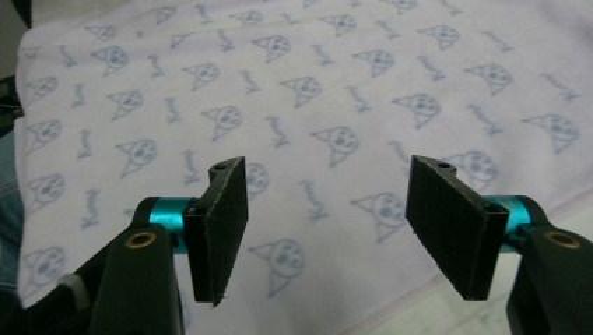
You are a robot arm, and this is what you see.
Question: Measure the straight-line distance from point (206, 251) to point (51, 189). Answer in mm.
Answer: I'd say 181 millimeters.

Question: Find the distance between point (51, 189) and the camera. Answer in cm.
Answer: The camera is 19.1 centimeters from point (51, 189).

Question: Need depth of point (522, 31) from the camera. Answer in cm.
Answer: 22.7 centimeters.

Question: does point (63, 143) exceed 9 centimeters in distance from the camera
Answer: yes

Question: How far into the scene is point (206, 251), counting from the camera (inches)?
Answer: That's 2.7 inches.

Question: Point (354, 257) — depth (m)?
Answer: 0.151 meters from the camera.

